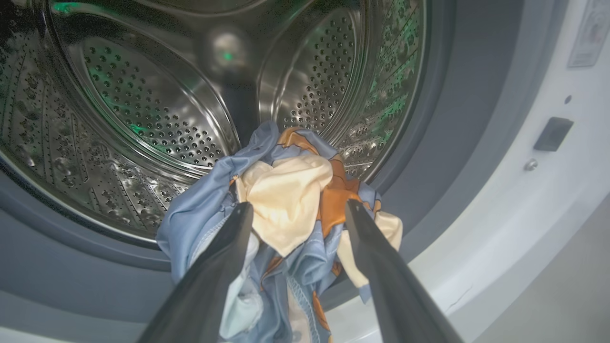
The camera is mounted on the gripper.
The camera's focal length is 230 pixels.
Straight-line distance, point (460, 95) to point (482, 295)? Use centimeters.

16.1 cm or so.

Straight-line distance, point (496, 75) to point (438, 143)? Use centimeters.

4.8 cm or so.

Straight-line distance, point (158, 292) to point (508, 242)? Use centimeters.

26.3 cm or so.

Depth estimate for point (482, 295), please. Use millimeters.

Depth: 180 mm.

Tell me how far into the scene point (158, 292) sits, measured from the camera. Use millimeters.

Estimated at 173 mm.

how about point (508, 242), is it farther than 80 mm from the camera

Yes

